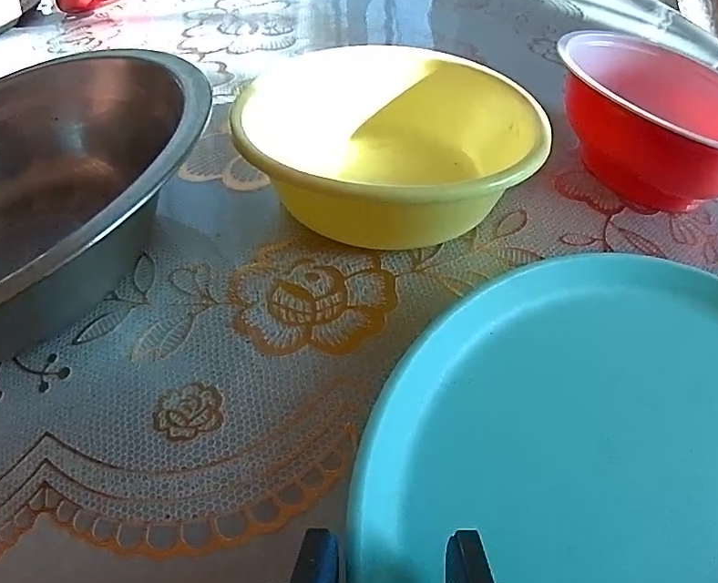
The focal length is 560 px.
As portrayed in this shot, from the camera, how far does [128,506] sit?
136mm

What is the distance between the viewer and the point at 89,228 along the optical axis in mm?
135

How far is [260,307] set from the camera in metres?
0.185

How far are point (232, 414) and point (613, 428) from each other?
0.113 m

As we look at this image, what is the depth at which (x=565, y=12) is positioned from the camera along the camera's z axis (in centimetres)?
43.9

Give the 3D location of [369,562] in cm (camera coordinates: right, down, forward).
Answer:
(0.2, 6.0, 11.4)

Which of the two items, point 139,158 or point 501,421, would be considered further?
point 139,158

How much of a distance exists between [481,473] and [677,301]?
107 millimetres

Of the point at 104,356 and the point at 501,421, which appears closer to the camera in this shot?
the point at 501,421

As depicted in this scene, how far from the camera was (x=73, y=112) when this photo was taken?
0.216m

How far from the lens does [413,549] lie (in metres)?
0.124

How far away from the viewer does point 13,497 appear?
135 mm

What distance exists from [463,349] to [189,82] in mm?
137

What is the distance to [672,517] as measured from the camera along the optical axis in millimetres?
131

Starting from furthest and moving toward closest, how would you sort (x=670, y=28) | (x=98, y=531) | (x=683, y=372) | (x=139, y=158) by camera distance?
(x=670, y=28)
(x=139, y=158)
(x=683, y=372)
(x=98, y=531)

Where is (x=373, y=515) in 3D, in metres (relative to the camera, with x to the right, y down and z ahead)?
(0.003, 0.052, 0.124)

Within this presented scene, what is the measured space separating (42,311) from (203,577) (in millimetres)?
91

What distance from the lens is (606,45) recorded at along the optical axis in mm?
250

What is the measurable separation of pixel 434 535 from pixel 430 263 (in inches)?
3.99

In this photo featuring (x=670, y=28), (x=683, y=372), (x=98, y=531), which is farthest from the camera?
(x=670, y=28)

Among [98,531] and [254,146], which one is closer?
[98,531]

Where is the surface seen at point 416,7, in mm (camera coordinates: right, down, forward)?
(42, -231, 409)

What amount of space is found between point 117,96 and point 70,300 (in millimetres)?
101
